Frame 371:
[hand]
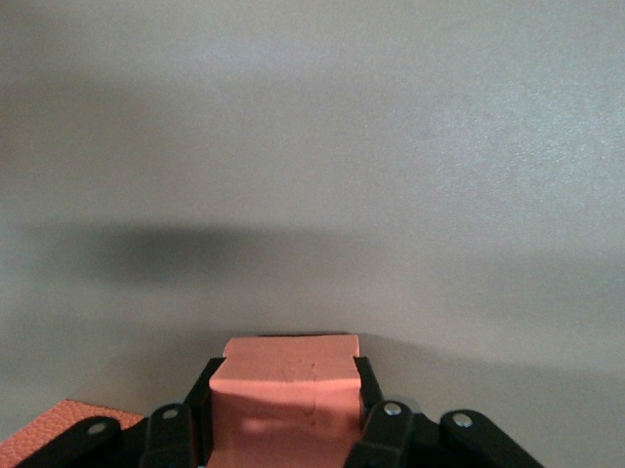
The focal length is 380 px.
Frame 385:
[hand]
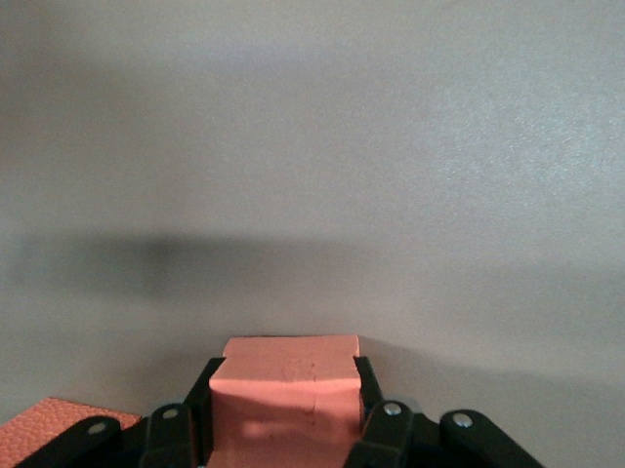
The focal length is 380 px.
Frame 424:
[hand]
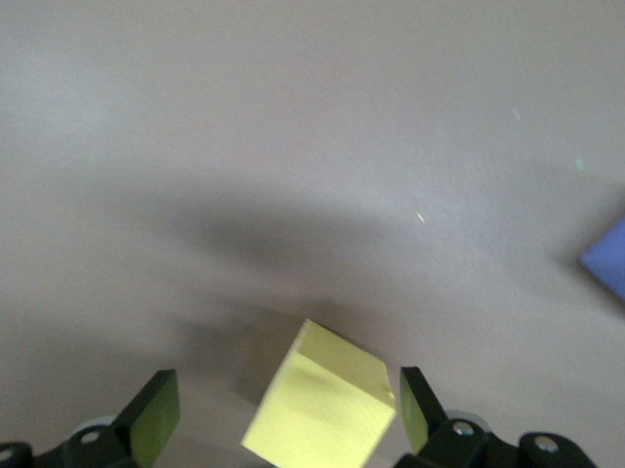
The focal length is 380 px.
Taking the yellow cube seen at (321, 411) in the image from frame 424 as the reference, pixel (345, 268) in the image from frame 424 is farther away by 55 millimeters.
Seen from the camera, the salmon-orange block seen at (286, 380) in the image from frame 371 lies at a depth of 133 millimeters.
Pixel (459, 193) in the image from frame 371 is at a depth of 179 millimeters.
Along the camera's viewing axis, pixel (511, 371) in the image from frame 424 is 245 millimeters out.
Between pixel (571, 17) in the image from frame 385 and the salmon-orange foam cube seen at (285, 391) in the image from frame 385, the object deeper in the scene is pixel (571, 17) in the image from frame 385.
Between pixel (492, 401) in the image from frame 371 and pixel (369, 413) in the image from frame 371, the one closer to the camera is pixel (369, 413) in the image from frame 371.
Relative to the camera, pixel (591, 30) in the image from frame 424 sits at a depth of 231 millimeters.
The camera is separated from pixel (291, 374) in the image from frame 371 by 139 millimeters.
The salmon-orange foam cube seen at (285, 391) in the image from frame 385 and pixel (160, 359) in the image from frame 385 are 106 millimeters apart.
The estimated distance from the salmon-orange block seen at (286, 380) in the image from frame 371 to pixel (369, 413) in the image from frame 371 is 31 millimeters.
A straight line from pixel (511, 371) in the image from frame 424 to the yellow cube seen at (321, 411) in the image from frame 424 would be 133 millimeters long.
